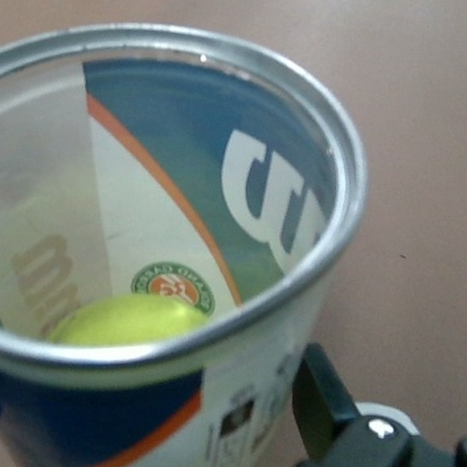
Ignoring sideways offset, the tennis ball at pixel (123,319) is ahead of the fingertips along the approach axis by 2.9 cm.
